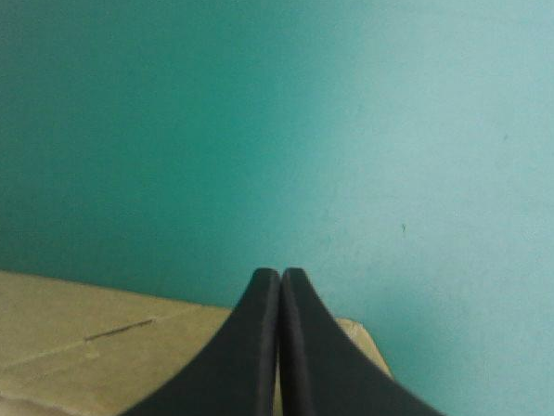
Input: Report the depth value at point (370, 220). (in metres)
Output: The distance from the camera to point (370, 220) is 0.299 metres.
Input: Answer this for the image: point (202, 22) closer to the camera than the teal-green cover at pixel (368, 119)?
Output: No.
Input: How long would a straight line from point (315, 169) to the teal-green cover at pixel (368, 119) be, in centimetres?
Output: The distance separating point (315, 169) and the teal-green cover at pixel (368, 119) is roughly 5.0 centimetres.
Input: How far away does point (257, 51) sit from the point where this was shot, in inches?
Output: In camera coordinates, point (257, 51) has a depth of 13.5 inches.
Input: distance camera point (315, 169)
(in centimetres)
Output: Seen from the camera, point (315, 169) lies at a depth of 31.4 centimetres.
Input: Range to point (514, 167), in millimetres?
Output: The range from the camera to point (514, 167) is 282 millimetres.
